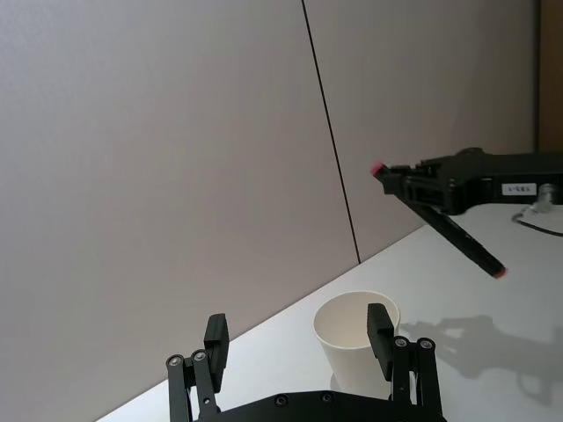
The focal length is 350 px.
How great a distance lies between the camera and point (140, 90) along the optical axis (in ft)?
1.36

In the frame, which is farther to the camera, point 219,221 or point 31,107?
point 219,221

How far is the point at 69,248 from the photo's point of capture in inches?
16.13

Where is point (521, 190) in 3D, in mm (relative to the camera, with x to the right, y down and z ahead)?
(172, -11, 247)

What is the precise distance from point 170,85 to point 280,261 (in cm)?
30.6

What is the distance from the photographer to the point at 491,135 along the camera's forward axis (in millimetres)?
761

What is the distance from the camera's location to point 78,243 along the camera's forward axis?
0.41 meters

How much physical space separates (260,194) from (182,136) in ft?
0.47

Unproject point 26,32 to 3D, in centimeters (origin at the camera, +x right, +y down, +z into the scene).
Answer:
(-26.3, -17.9, 35.3)

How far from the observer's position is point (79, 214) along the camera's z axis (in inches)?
16.10

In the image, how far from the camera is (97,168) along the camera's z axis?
409mm

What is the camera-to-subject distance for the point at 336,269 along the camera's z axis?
2.050 ft

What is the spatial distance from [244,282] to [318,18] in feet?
1.35

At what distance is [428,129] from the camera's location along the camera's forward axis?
66.5 cm

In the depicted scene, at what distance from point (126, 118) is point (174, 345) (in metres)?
0.32

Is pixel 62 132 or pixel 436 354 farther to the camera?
pixel 436 354

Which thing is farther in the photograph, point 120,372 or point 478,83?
point 478,83
